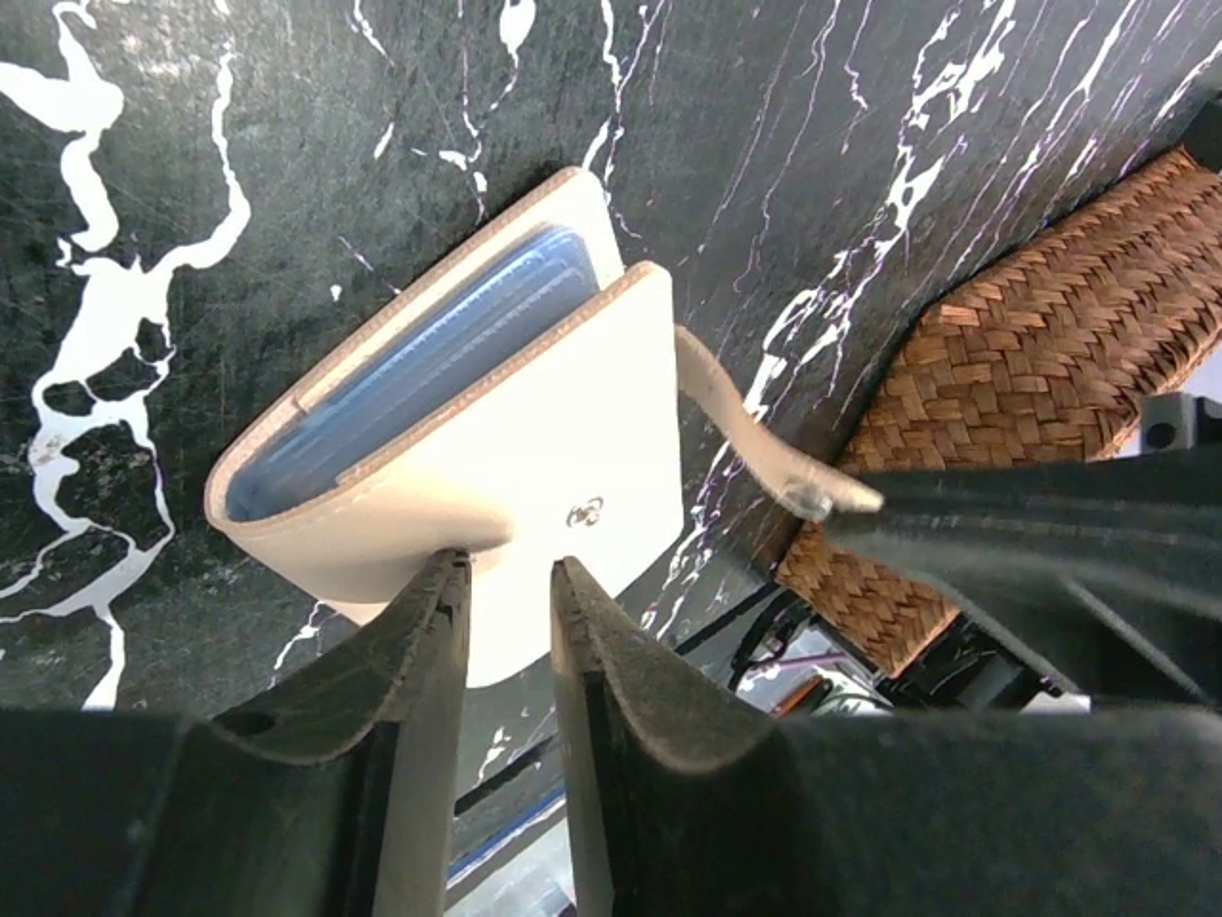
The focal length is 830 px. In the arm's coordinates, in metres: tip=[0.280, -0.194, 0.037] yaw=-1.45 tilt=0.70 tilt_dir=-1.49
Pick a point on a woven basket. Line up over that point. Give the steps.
Woven basket: pixel (1075, 333)
Going straight down, the gripper lands at: (494, 554)
Gap right in the image ≈ 0.258 m
Gap up in the image ≈ -0.080 m, after correcting for the viewing angle (in raw pixels, the point is above the landing spot)
Image right, in the arm's axes = (cos(yaw), sin(yaw)) = (cos(-1.45), sin(-1.45)) = (0.121, -0.993)
Image up, in the arm's axes = (-sin(yaw), cos(yaw)) = (0.993, 0.121)
Move = gap right * image right + gap up * image up = 0.258 * (0.121, -0.993) + (-0.080) * (0.993, 0.121) = (-0.048, -0.266) m
Target = tip + move = (0.280, -0.194) + (-0.048, -0.266) = (0.232, -0.460) m
Distance to move = sqrt((-0.048)^2 + (-0.266)^2) = 0.270 m
Already lined up (within 0.02 m)? 0.270 >= 0.02, so no
